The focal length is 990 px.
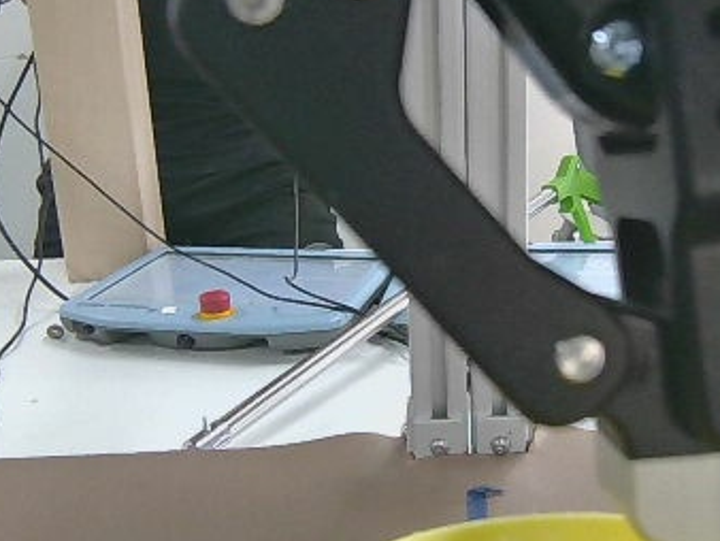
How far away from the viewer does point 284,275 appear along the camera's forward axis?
108.4 cm

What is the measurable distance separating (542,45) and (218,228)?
1.335 m

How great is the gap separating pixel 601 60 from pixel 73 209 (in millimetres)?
1134

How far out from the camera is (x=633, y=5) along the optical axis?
0.103m

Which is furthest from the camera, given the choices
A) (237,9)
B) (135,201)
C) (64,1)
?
(135,201)

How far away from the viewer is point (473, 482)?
0.513 meters

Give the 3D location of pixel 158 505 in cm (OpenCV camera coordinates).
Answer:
(-10.0, 11.9, 52.0)

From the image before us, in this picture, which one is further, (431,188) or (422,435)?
(422,435)

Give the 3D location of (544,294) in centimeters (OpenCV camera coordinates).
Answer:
(2.0, 0.3, 10.9)

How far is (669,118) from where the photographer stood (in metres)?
0.102

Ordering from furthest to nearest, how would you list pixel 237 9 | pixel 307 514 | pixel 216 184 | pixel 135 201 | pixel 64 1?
1. pixel 216 184
2. pixel 135 201
3. pixel 64 1
4. pixel 307 514
5. pixel 237 9

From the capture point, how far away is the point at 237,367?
3.080 feet

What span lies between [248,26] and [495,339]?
4.2cm

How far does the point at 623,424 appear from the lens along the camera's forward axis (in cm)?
11.2

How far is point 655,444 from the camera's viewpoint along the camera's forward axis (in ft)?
0.369

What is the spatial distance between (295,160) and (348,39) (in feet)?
0.045

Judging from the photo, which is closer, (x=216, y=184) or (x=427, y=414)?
(x=427, y=414)

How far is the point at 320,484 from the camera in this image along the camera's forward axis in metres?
0.527

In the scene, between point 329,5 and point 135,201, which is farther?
point 135,201

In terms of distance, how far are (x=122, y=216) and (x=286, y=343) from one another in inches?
13.24

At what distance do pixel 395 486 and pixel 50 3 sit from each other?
798 mm

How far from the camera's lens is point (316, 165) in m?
0.105

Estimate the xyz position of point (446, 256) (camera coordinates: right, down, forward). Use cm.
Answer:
(0.9, -0.1, 10.7)
